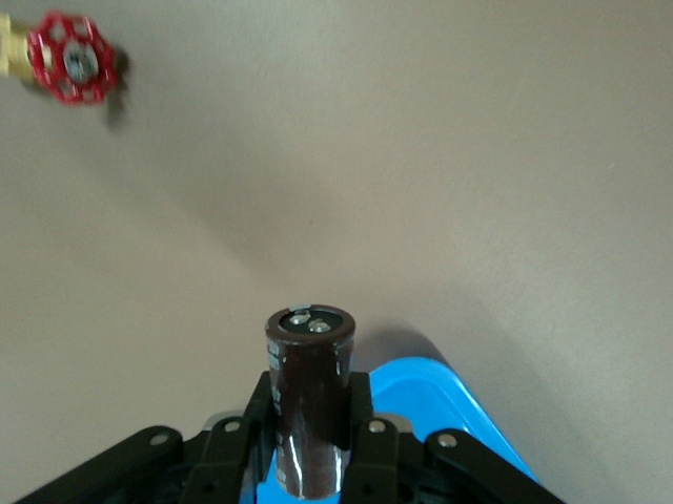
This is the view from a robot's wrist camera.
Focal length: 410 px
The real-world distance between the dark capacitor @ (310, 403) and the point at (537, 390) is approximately 226 millimeters.
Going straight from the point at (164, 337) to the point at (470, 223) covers 239 millimeters.
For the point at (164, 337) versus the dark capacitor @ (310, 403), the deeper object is the point at (164, 337).
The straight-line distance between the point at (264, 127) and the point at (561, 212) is 202 millimeters.
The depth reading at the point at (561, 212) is 263 millimeters.
